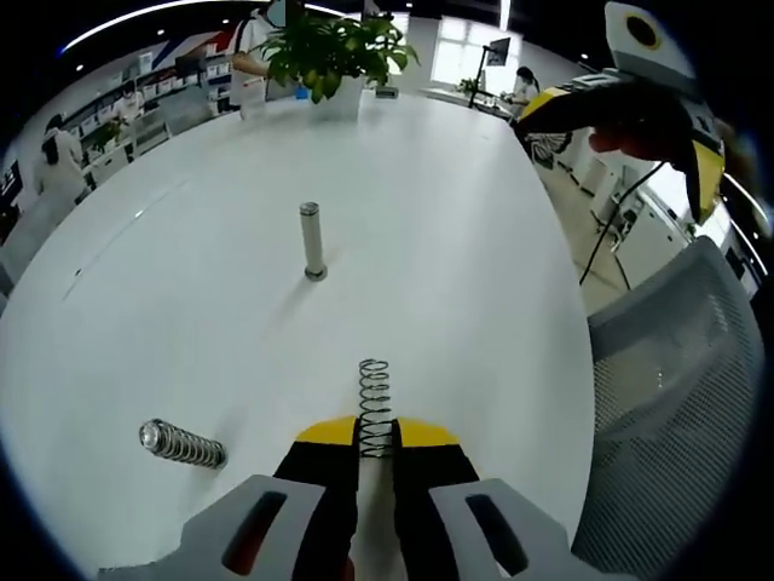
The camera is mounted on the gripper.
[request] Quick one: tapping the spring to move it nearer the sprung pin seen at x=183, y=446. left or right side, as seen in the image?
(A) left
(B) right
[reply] B
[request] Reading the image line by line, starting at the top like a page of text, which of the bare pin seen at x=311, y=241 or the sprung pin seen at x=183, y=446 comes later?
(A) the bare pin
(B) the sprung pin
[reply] B
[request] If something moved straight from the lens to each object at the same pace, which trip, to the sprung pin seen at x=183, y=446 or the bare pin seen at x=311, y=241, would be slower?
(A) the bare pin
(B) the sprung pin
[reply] A
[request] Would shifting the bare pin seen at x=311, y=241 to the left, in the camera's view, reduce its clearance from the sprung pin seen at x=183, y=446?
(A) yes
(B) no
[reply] A
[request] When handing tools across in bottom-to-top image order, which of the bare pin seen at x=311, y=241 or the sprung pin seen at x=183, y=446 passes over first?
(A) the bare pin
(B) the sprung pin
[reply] B
